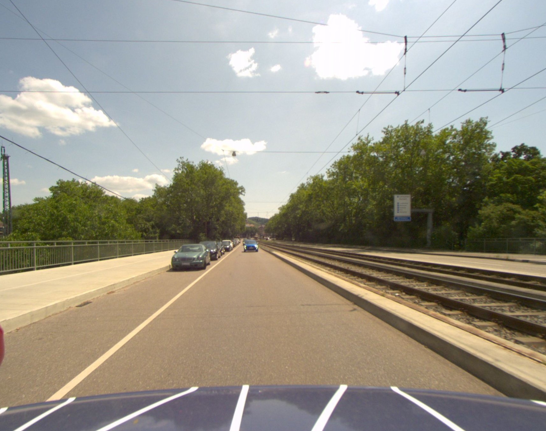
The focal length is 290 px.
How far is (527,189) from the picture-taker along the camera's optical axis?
2753 centimetres

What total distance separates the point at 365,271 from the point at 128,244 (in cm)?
1635

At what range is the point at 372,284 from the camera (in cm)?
881

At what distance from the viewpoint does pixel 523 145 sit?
36679mm

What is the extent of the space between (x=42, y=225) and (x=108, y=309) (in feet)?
63.5

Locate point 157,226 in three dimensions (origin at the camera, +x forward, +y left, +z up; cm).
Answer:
(4635, 1936, -181)

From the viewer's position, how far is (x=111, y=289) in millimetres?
8378

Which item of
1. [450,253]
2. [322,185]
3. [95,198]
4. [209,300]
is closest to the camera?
[209,300]

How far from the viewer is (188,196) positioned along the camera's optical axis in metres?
48.2

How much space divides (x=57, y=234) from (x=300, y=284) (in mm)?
19952

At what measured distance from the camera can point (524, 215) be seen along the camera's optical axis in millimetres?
25582

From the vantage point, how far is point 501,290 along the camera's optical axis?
24.8 ft

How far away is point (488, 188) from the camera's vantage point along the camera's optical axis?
36419 millimetres

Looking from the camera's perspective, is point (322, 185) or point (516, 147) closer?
point (516, 147)

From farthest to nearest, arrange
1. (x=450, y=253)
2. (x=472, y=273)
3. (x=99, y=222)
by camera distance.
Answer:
(x=450, y=253) → (x=99, y=222) → (x=472, y=273)

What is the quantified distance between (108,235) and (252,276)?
16221 mm

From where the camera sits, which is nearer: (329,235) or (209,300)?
(209,300)

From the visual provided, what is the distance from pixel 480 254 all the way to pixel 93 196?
70151mm

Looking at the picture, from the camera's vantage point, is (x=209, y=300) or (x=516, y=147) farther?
(x=516, y=147)

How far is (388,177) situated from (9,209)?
144 ft

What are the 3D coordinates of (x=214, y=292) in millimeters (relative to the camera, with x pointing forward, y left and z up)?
(8841, 1910, -2444)

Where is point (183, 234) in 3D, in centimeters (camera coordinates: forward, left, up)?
(4511, 1455, -315)

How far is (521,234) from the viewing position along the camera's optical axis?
2559 cm
